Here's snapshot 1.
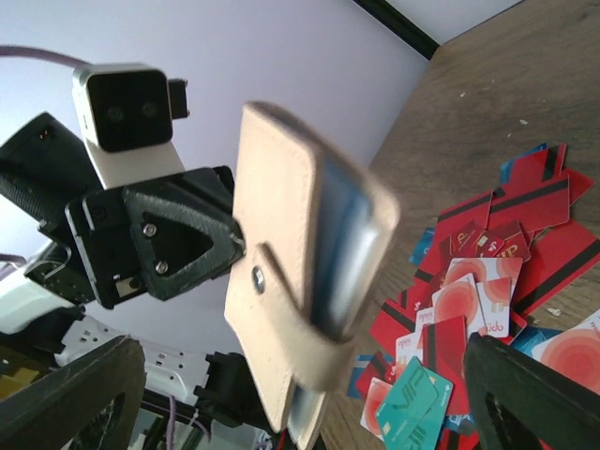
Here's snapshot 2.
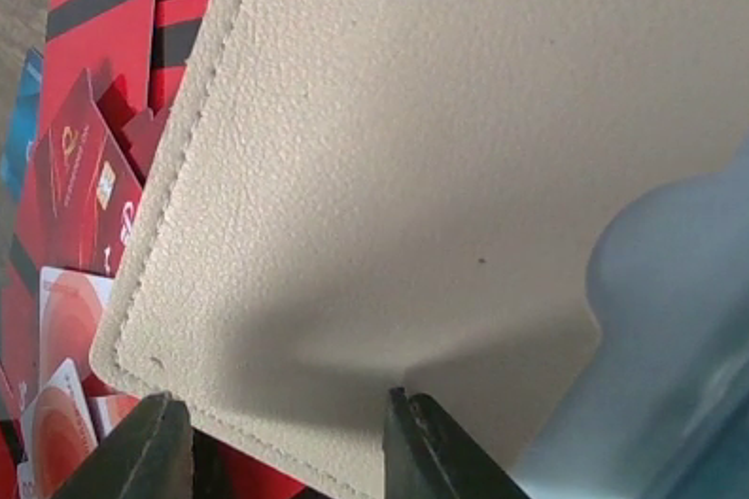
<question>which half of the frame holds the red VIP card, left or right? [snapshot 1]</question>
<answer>right</answer>
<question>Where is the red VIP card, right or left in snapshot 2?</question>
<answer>left</answer>
